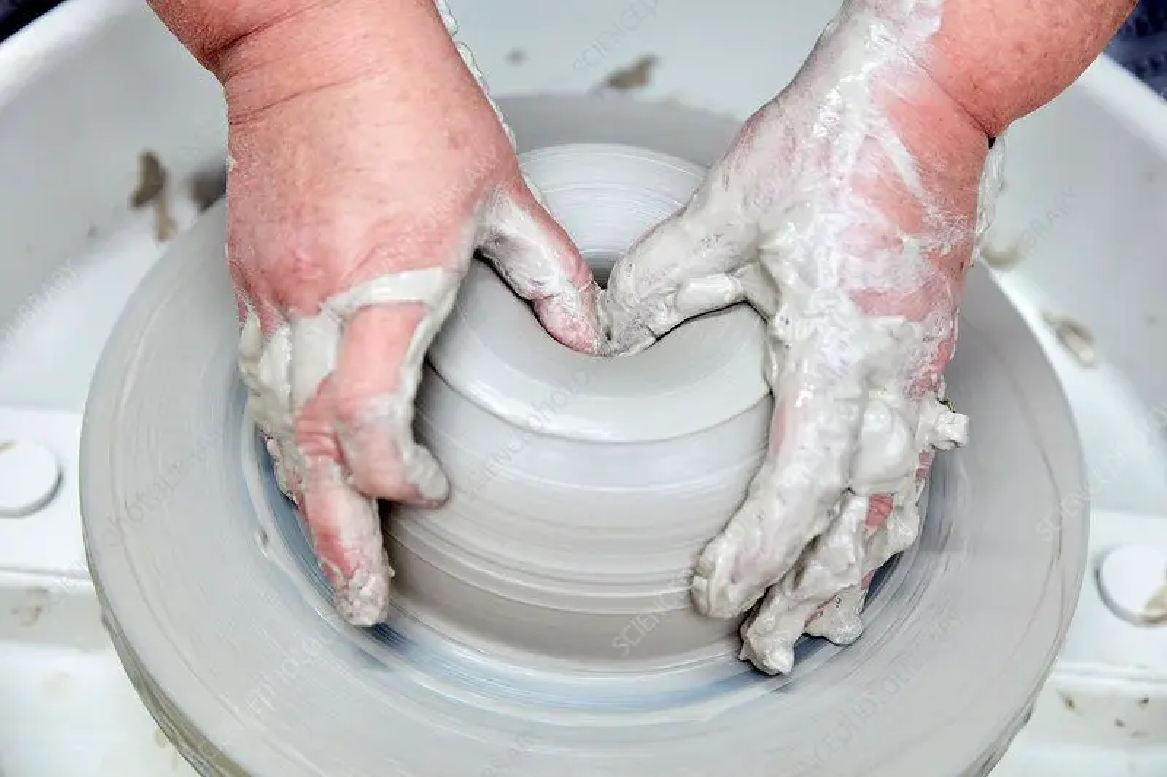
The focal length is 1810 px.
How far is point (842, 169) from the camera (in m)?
0.581
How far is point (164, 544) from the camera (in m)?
0.609
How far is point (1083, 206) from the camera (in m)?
0.851
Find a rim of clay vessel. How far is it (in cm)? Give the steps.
Pixel: (592, 384)
Endpoints: (560, 147), (630, 439)
Apparent size = √((630 - 560)² + (439 - 147)²) = 300 px
Actual size ≈ 9.6 cm
Distance = focal length · actual size / apparent size = 1810 · 9.6 / 300 = 57.9 cm
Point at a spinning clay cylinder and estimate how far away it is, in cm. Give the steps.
Pixel: (581, 451)
Endpoints: (546, 656), (633, 149)
Apparent size = √((633 - 546)² + (656 - 149)²) = 514 px
Actual size ≈ 16.3 cm
Distance = focal length · actual size / apparent size = 1810 · 16.3 / 514 = 57.4 cm
